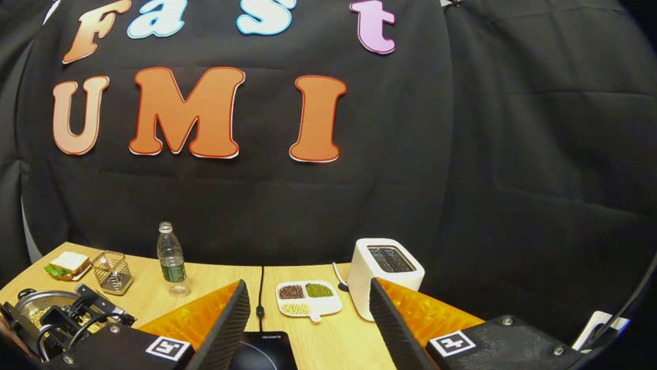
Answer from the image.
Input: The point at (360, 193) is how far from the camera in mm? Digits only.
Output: 773
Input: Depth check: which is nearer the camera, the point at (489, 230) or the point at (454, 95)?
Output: point at (489, 230)
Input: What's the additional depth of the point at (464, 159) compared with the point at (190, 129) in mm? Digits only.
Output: 251
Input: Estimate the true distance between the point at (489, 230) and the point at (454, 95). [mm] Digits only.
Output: 572
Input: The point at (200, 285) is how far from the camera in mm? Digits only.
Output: 596
